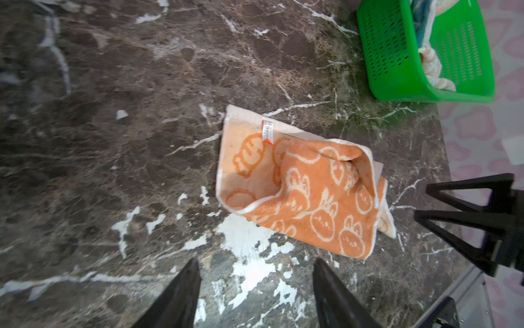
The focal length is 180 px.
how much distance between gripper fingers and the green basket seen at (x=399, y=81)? 38.4 cm.
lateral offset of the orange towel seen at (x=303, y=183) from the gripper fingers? Right by 5.7 cm.
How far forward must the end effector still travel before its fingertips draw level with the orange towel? 11.6 cm.
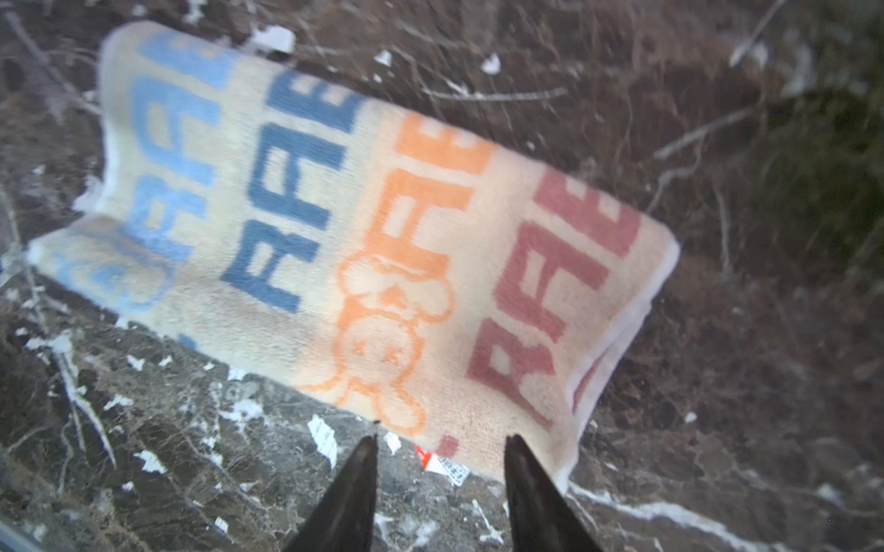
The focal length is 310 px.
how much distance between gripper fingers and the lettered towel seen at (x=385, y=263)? 7.6 cm.
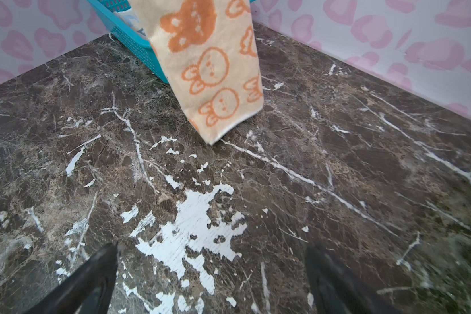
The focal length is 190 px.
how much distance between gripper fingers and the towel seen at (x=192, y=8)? 21.2 cm.
